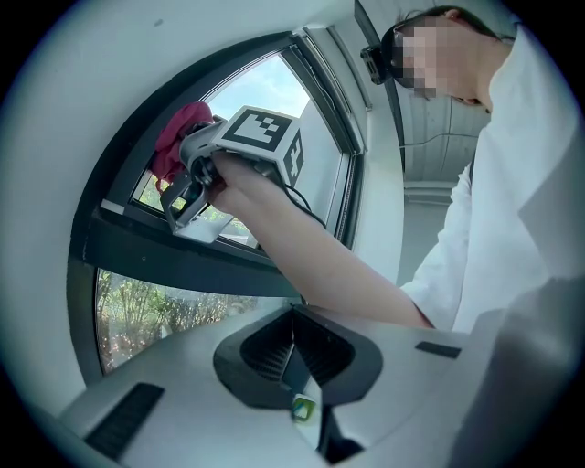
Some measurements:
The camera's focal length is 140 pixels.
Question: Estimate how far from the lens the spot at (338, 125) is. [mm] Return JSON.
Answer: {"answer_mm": 571}

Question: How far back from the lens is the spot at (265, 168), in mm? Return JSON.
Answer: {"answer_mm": 122}

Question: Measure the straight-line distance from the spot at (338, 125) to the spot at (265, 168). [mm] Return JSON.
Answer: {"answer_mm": 727}

